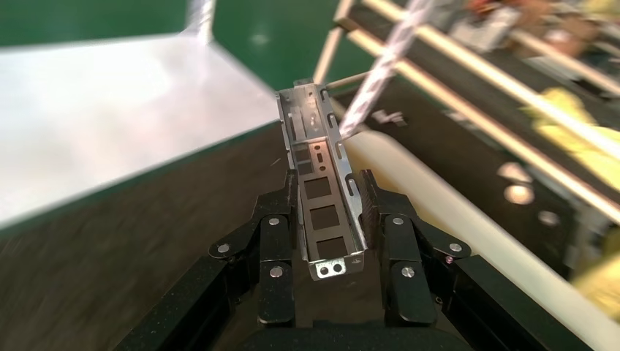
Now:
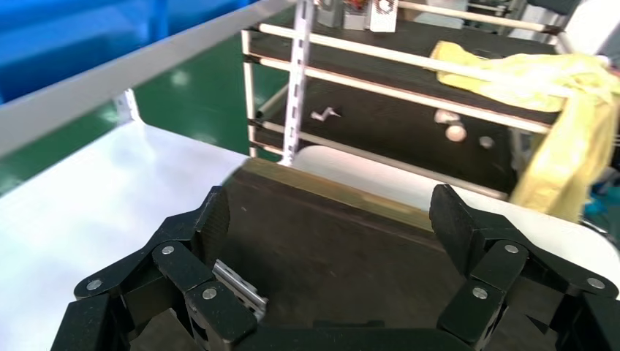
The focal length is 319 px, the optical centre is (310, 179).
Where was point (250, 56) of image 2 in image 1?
[342, 24]
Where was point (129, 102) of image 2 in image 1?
[203, 11]
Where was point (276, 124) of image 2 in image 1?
[338, 107]
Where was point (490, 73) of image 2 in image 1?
[606, 141]
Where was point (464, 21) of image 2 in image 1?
[578, 80]
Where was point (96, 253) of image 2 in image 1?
[99, 149]
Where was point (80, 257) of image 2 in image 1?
[80, 146]
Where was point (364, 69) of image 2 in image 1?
[459, 83]
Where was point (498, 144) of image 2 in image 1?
[561, 224]
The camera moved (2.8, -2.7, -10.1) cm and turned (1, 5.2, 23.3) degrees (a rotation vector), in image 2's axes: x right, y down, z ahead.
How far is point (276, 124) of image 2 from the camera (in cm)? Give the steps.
Same point in image 1: (338, 107)
Lens distortion: small
Without the rotation = (338, 107) rotated by (-1, -5.2, -23.3) degrees = (280, 113)
Parallax in y = 113 − 124 = -11 px
Pixels from centre = 113 − 179 = -66 px
Depth = (focal length × move down − pixels from centre × move ahead) / parallax = (319 × (-2.7) − (-66) × (-10.1)) / (-11) = (-861.3 − 666.6) / (-11) = -1527.9 / (-11) = 138.9 cm
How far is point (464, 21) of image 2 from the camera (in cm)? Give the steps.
Same point in image 1: (578, 80)
Lens distortion: small
Without the rotation = (578, 80) rotated by (-1, -5.2, -23.3) degrees = (477, 6)
Parallax in y = 6 − 21 = -15 px
Pixels from centre = 6 − 179 = -173 px
Depth = (focal length × move down − pixels from centre × move ahead) / parallax = (319 × (-2.7) − (-173) × (-10.1)) / (-15) = (-861.3 − 1747.3) / (-15) = -2608.6 / (-15) = 173.9 cm
